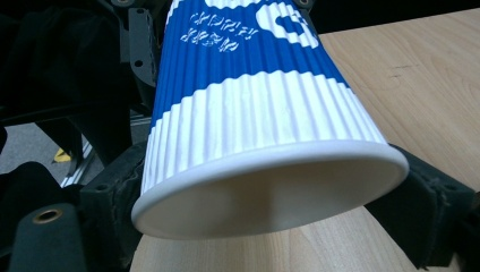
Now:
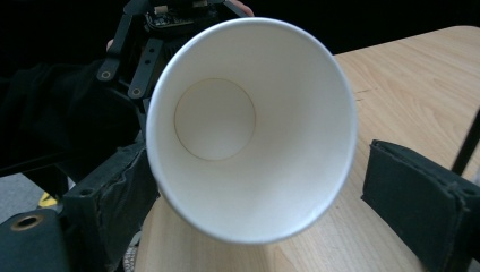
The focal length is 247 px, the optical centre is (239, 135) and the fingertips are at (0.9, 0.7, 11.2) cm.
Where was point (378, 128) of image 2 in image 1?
[417, 108]
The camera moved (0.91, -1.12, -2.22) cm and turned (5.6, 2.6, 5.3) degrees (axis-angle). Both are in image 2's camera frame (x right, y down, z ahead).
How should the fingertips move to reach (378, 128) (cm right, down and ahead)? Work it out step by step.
In image 1: (417, 108)
Lens distortion: small
Corrected for the turn = (417, 108) rotated by (-5.6, -2.6, -5.3) degrees = (397, 118)
Shift in x = 397 - 378 = 19 px
Pixels from centre = 397 - 239 = 158 px
Depth = (focal length * move right - pixels from centre * move ahead) / shift = (247 * 0.91 - 158 * (-2.22)) / 19 = (224.77 - (-350.76)) / 19 = 575.53 / 19 = 30.3 cm
Right of the camera: about 17.2 cm
Down from the camera: about -0.9 cm
From the fingertips = (right, down, depth) - fingertips = (17.2, -0.9, 30.3) - (0.9, 0.7, 11.2) = (16.3, -1.6, 19.1) cm
Would the fingertips close on that exact spot? no
